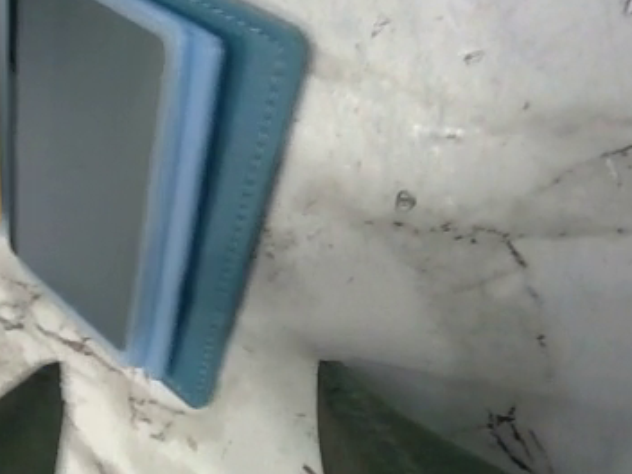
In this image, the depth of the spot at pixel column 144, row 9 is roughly 137 mm.
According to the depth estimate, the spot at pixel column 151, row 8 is 137 mm from the camera.
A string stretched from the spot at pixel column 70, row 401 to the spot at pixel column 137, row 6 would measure 151 mm.
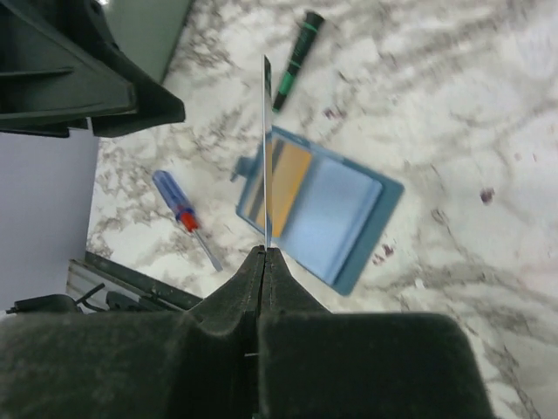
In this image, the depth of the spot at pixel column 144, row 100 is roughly 232 mm.
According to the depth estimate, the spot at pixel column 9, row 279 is 610 mm from the camera.
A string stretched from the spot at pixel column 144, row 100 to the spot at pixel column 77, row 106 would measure 58 mm.
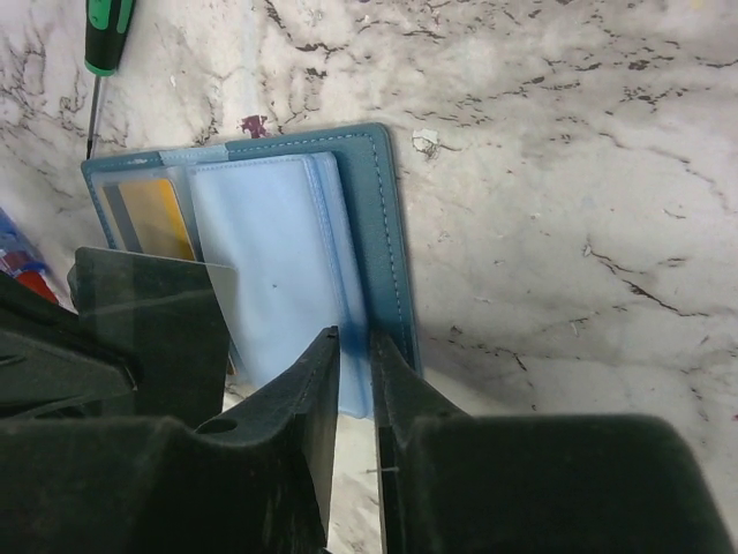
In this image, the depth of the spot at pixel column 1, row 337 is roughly 154 mm.
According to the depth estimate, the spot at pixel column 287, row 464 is 72 mm from the camera.
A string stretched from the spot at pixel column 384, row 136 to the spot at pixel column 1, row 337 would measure 147 mm.
